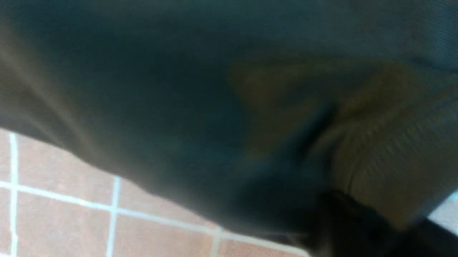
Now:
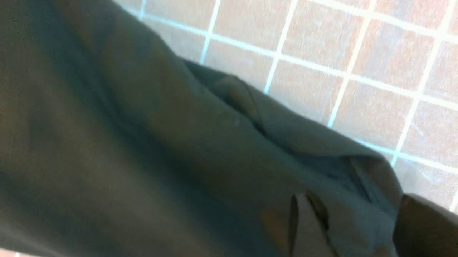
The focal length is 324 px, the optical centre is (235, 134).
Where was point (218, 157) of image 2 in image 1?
out of view
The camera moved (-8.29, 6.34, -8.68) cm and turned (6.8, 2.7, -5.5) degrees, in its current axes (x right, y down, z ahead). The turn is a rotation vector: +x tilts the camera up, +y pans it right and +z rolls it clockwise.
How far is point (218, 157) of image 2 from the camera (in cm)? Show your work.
Same point in image 1: out of view, so can't triangulate
Depth by eye: about 20.2 cm
